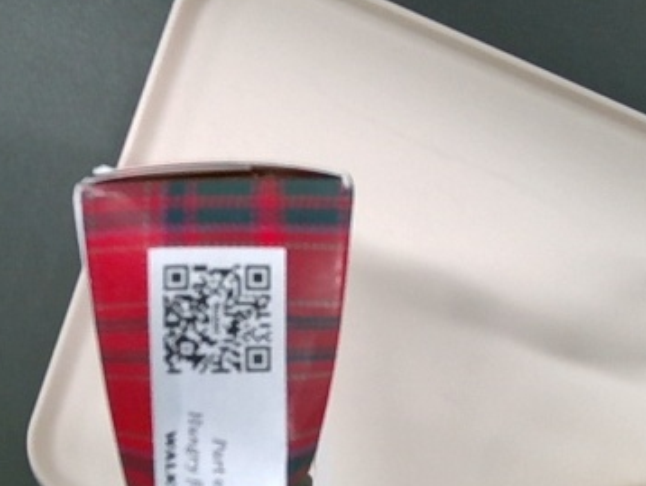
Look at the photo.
The range from the camera to the spot at pixel (55,331) is 314 millimetres.
The scene depth at the red cookie box near (217,378) is 96 millimetres.
The distance from the camera to the spot at pixel (284,105) comes out to 311 millimetres.
